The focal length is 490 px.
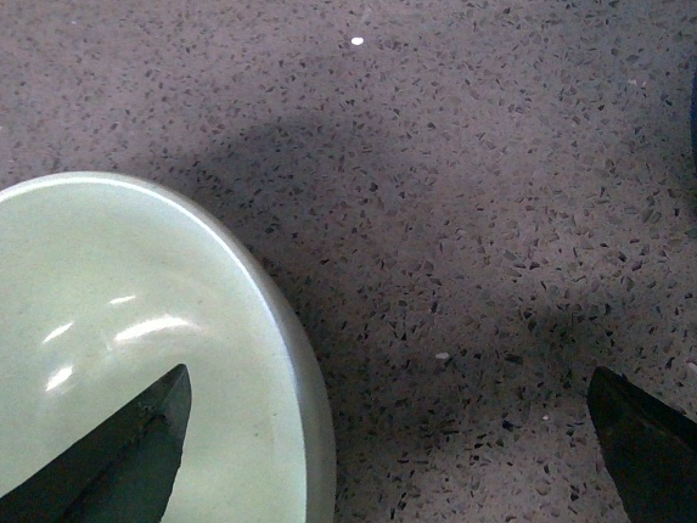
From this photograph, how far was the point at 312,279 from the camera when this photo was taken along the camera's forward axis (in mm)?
142

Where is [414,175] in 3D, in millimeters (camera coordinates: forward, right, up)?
(141, 19, 25)

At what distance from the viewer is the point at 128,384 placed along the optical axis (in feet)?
0.492

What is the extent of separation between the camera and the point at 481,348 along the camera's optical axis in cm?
12.6

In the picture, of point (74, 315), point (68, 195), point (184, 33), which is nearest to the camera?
point (68, 195)

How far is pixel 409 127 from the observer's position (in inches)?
5.69

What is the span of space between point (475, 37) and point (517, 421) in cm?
11.0

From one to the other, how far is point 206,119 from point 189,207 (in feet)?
0.276

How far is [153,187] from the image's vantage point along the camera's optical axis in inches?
3.64

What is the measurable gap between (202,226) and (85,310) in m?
0.076

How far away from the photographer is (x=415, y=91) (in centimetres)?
14.6

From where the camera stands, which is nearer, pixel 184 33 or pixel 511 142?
pixel 511 142

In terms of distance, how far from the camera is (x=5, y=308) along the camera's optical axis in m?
0.129

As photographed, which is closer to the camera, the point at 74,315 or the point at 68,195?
the point at 68,195

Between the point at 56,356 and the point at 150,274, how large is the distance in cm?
4.1

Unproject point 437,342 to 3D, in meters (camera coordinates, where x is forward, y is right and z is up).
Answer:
(0.129, 0.024, -0.022)

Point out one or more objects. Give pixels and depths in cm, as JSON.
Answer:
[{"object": "green bowl", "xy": [96, 338], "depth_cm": 14.7}]

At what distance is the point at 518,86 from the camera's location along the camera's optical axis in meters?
0.138
